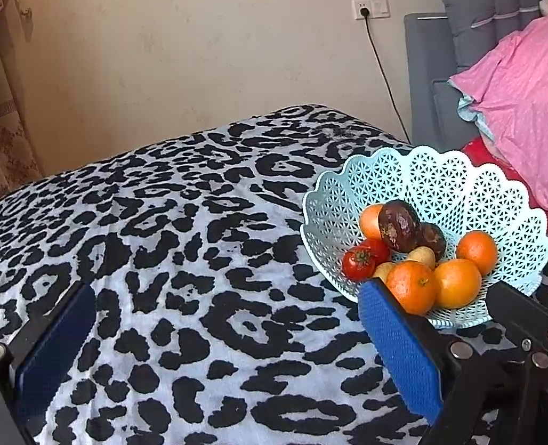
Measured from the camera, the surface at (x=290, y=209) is 35.7 centimeters away.
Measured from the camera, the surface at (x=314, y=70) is 121.9 centimeters away.
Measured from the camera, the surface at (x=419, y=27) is 110.1 centimeters away.
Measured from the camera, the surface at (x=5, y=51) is 85.6 centimeters away.
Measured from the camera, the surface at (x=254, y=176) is 42.2 centimeters away.
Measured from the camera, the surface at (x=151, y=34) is 101.1 centimeters away.
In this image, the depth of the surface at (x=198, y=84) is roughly 115.4 centimeters.
